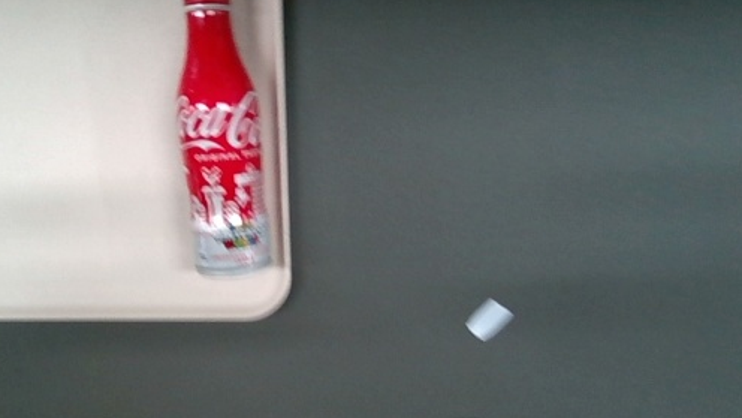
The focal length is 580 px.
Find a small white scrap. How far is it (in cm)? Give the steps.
Location: (488, 321)
Endpoints: (473, 335), (502, 306)
Size in pixels = sqrt((502 - 473)^2 + (335 - 306)^2) = 41 px
Actual size: about 3.0 cm
Depth = focal length * actual size / size in pixels = 580 * 3.0 / 41 = 42.4 cm
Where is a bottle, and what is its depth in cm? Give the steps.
Location: (222, 128)
Endpoints: (180, 126), (257, 119)
Size in pixels = sqrt((257 - 180)^2 + (126 - 119)^2) = 77 px
Actual size: about 5.0 cm
Depth = focal length * actual size / size in pixels = 580 * 5.0 / 77 = 37.7 cm
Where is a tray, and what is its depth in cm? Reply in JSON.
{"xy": [8, 128], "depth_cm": 40.8}
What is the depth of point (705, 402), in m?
0.440
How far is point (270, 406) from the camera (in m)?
0.455
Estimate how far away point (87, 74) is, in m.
0.398
